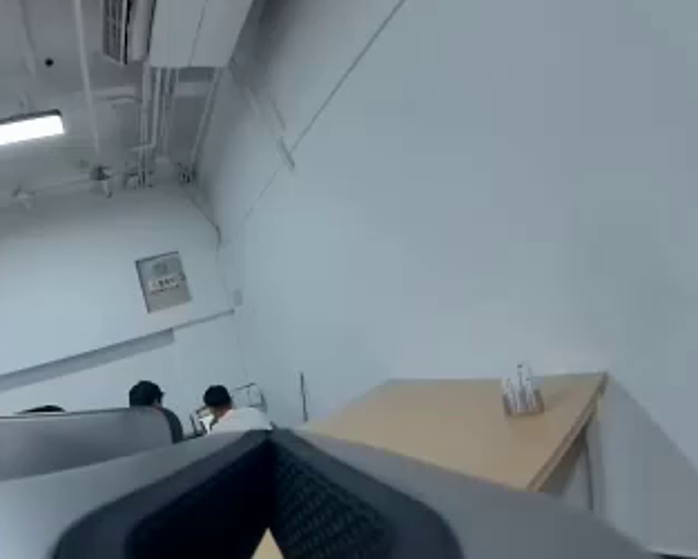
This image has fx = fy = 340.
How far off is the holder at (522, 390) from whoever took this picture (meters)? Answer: approx. 0.91 metres
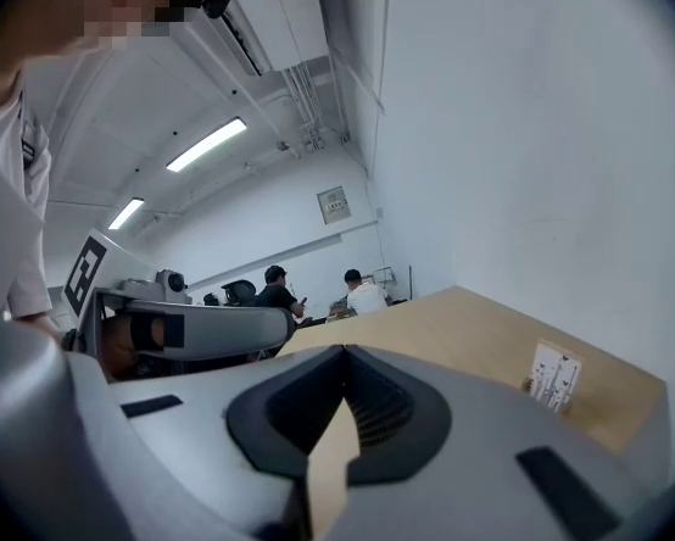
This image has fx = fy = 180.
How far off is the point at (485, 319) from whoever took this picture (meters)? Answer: approx. 0.53 metres
